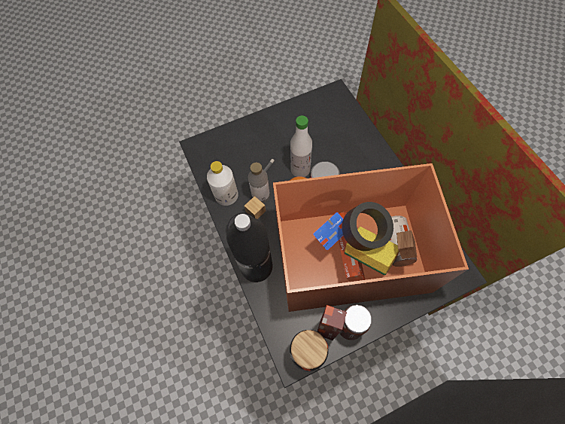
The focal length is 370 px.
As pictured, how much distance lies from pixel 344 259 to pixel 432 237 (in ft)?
0.738

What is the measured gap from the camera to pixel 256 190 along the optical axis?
3.337ft

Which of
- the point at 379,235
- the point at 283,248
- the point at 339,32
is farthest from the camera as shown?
the point at 339,32

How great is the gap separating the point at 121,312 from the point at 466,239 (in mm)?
1451

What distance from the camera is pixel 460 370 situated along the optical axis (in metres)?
1.538

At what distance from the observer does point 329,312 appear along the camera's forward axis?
0.755m

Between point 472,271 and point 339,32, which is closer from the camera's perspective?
point 472,271

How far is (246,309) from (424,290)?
3.084 ft

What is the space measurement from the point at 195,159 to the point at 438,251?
75.0 cm

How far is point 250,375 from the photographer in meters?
1.553

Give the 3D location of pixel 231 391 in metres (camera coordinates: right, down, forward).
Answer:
(-0.211, 0.740, 1.530)

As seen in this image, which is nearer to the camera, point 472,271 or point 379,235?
point 379,235

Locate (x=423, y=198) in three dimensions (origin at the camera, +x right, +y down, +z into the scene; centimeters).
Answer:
(35.7, -3.4, 94.1)

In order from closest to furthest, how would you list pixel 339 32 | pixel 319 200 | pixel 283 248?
pixel 283 248 < pixel 319 200 < pixel 339 32

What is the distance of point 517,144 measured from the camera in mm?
823

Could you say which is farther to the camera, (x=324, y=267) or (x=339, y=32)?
(x=339, y=32)

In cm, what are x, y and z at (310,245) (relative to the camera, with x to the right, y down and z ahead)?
(7.7, 9.2, 102.9)

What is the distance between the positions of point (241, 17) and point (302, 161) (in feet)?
6.116

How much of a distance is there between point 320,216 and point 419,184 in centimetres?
28.1

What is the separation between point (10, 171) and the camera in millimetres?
2013

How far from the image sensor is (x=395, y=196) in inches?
39.54

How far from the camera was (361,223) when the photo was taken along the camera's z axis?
3.453 ft

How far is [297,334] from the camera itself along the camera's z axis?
2.717 ft
